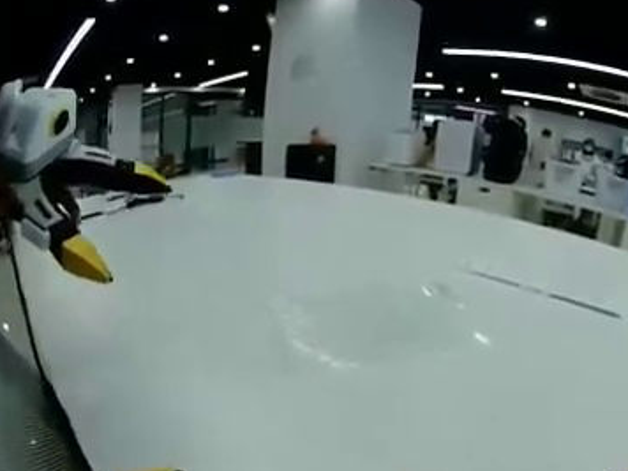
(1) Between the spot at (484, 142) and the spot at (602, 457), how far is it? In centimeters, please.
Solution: 240.7
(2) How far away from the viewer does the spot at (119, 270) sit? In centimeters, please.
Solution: 56.3
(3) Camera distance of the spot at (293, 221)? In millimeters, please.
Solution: 879
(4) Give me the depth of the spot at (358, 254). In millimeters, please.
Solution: 644
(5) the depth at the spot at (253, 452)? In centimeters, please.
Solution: 22.3
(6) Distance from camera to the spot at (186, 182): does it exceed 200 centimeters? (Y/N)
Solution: N
